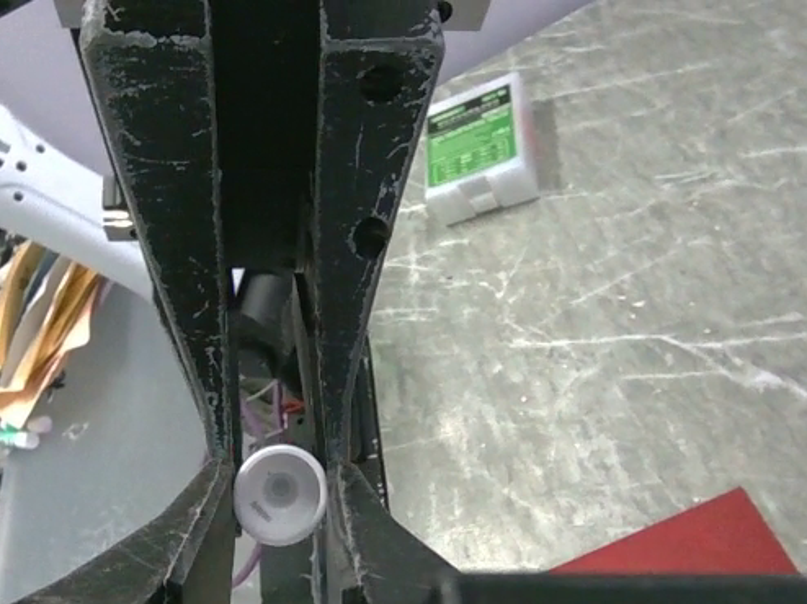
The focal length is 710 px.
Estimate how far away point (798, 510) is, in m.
0.395
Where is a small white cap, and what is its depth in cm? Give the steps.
Pixel: (278, 485)
Opposite edges: (280, 444), (280, 546)
Size in the image = 546 - 444 = 102 px
Actual size ~ 2.0 cm
Depth = focal length * actual size / size in the image = 710 * 2.0 / 102 = 13.9 cm
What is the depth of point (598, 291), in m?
0.515
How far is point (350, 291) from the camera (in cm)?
15.3
